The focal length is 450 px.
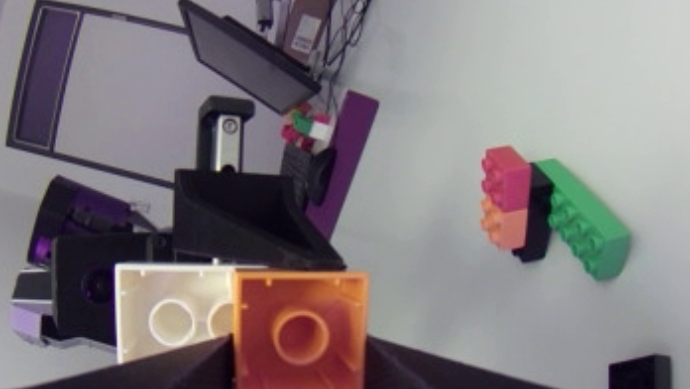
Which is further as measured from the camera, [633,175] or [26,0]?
[26,0]

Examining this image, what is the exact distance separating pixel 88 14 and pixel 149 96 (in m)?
0.704

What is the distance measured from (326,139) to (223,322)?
0.954 m

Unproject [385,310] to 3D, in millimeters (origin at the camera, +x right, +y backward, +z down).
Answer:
(49, -524, 137)

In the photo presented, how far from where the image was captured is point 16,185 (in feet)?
8.469

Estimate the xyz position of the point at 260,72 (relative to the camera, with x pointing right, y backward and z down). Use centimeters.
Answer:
(-20.7, -109.6, -30.9)

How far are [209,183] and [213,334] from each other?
0.239 ft

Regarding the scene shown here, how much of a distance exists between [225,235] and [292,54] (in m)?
2.266

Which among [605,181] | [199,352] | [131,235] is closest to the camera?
[199,352]

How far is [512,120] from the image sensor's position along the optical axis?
1.269 ft

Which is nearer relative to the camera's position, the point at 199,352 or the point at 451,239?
the point at 199,352

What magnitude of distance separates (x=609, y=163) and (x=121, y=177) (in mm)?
2938

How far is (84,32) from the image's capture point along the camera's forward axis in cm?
240.3

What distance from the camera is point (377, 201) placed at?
650 mm

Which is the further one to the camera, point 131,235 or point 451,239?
point 451,239

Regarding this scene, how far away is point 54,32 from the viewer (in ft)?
7.753

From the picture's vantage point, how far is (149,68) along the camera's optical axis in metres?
2.556

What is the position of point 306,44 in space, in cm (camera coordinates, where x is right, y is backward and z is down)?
(-18.9, -224.3, -77.6)

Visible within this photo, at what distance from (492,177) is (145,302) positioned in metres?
0.227

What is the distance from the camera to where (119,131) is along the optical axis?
8.640 ft

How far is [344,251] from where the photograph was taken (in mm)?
730

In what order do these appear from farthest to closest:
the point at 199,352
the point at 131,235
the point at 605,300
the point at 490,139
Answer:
the point at 490,139
the point at 605,300
the point at 131,235
the point at 199,352

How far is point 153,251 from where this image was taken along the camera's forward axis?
17.7 centimetres
